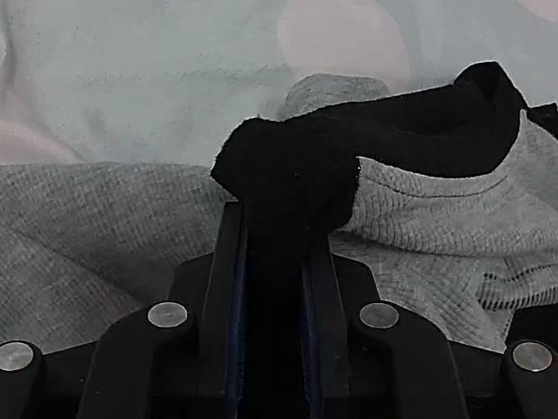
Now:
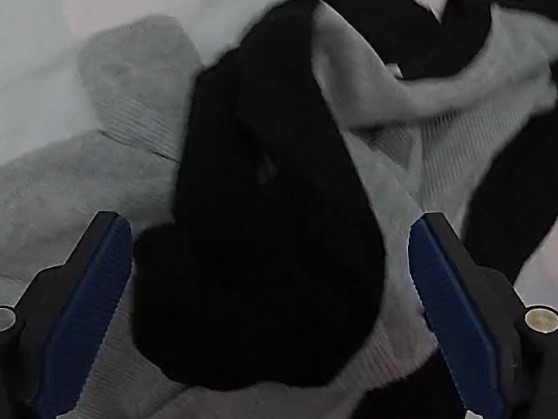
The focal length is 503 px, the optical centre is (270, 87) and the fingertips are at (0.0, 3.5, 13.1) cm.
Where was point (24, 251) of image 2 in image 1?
[148, 266]
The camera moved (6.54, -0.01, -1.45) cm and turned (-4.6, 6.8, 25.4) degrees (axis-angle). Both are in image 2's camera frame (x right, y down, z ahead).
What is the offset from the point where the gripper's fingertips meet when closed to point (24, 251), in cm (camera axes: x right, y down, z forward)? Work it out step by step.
Same point in image 1: (148, 266)
Lens distortion: too large to triangulate
Depth ~ 17.4 cm
Right of the camera ~ -9.7 cm
Down from the camera ~ 6.5 cm
From the fingertips = (right, down, depth) - fingertips = (-9.7, 6.5, 17.4) - (0.0, 3.5, 13.1) = (-9.7, 3.0, 4.3) cm
Between the fingers? no
